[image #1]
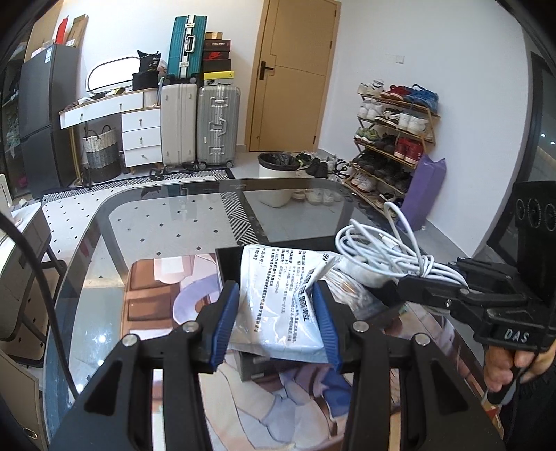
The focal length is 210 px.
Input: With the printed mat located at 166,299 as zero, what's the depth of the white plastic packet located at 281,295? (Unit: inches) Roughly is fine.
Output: about -4 inches
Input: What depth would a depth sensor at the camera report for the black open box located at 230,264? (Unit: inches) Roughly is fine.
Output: about 9 inches
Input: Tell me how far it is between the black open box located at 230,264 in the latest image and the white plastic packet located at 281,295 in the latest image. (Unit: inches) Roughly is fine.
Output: about 5 inches
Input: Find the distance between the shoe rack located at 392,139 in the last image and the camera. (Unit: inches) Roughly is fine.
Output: about 55 inches
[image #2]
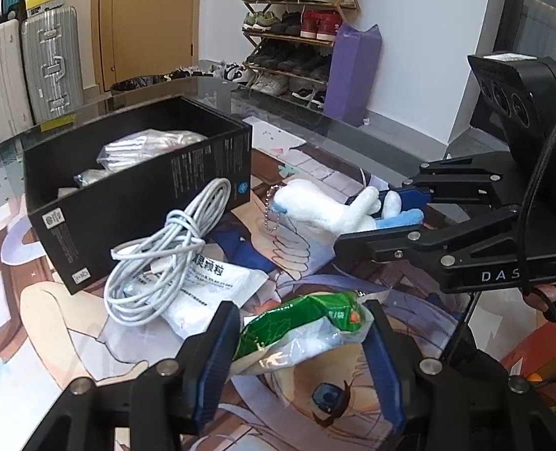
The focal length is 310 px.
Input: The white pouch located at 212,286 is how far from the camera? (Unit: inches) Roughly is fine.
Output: about 7 inches
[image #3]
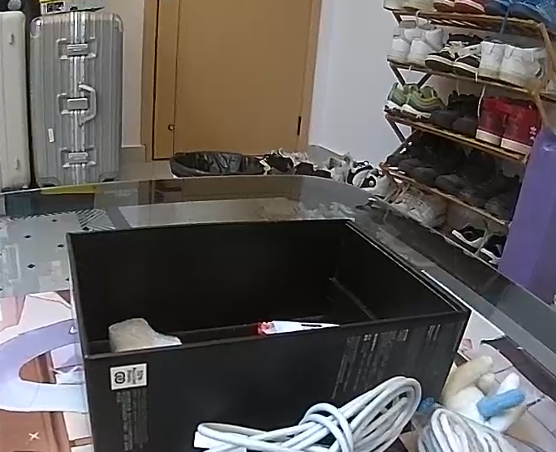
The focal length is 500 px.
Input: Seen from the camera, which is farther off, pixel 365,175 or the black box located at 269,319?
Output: pixel 365,175
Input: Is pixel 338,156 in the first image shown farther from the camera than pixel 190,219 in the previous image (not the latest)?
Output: yes
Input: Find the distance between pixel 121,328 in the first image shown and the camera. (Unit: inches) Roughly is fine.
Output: about 7 inches
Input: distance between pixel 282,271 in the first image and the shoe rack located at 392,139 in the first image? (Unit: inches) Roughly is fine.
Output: about 69 inches
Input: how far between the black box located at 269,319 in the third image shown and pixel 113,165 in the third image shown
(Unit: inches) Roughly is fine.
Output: about 68 inches
